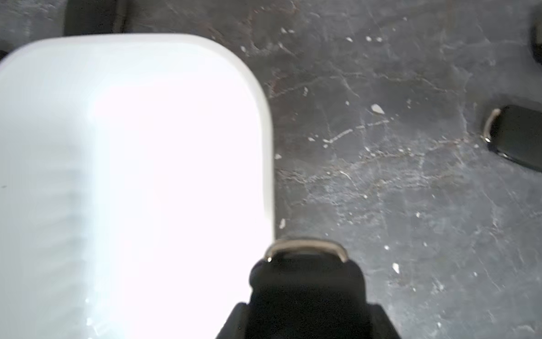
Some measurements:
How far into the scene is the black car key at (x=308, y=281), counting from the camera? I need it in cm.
8.5 cm
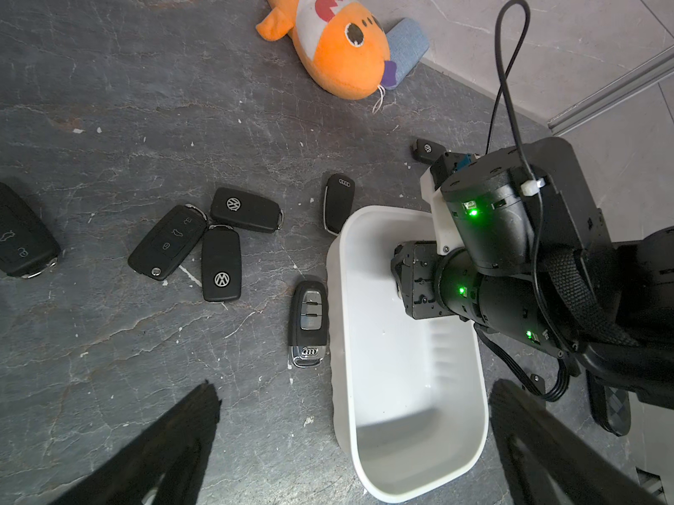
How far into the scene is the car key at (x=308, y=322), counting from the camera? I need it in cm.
29.1 cm
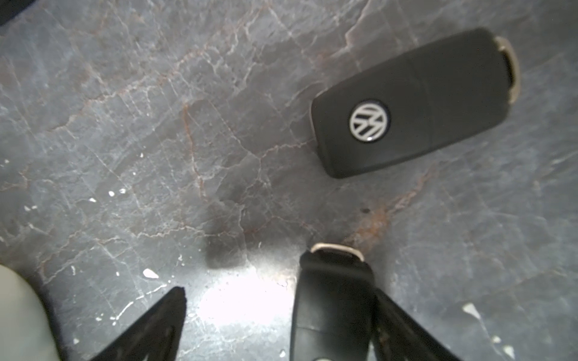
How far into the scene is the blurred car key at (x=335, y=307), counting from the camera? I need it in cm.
7.7 cm
